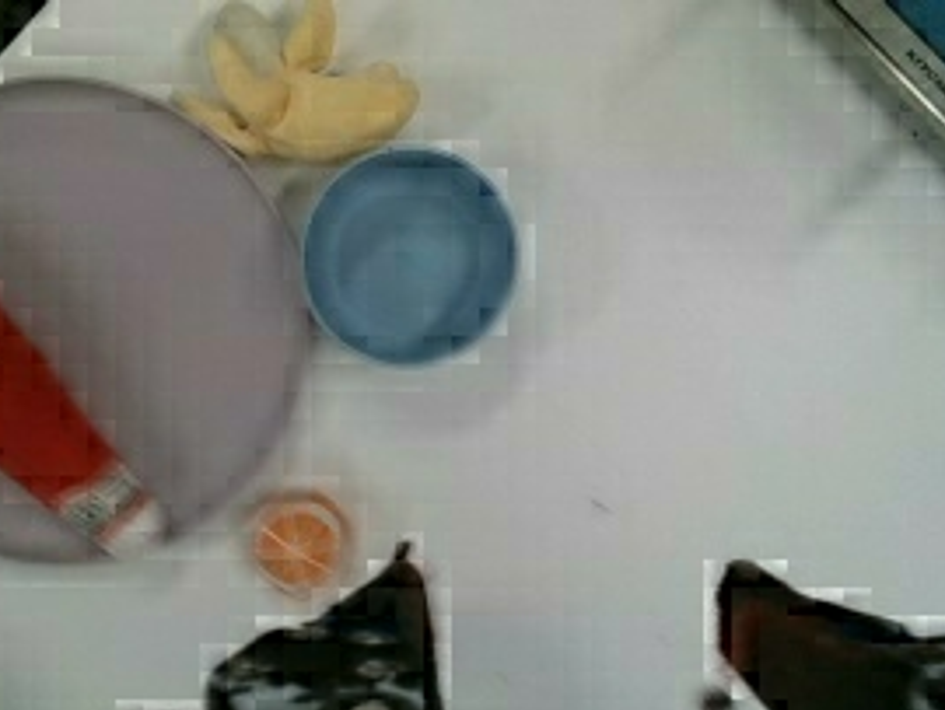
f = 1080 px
Would a ruler show the orange slice as wider than 0.89 in? (yes/no) Yes
